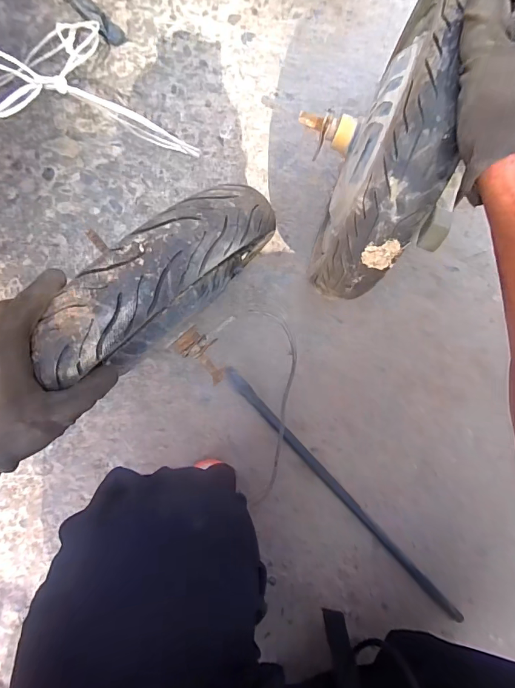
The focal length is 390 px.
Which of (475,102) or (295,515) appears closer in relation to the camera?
(475,102)

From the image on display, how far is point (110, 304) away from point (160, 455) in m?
0.41

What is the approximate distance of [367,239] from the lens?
0.34 meters

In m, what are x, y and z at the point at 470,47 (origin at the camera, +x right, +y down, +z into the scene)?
(0.142, -0.198, 0.258)

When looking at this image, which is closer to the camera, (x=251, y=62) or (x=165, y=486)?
(x=165, y=486)

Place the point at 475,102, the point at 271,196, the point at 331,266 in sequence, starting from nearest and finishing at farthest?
the point at 475,102 → the point at 331,266 → the point at 271,196

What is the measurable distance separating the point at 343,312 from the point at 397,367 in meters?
0.13

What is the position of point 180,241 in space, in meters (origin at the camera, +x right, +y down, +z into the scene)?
(-0.059, -0.079, 0.296)

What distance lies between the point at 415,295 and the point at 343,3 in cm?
50.2

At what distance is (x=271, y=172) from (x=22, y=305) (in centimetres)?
47.4

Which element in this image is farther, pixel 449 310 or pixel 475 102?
pixel 449 310

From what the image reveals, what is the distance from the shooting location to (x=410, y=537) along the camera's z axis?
63.9 cm

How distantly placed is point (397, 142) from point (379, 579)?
64.4cm

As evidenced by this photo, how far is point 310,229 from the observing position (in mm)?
628

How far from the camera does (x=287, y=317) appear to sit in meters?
0.63

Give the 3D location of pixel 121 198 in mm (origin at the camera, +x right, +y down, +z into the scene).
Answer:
(-223, -239, 632)

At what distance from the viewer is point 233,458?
642 millimetres

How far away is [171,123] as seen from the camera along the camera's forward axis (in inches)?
24.80

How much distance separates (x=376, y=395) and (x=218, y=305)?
30.0cm

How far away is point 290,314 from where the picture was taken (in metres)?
0.63

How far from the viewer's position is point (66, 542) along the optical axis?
0.868 ft

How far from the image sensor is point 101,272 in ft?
0.93

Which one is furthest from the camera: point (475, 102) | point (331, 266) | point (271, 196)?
point (271, 196)
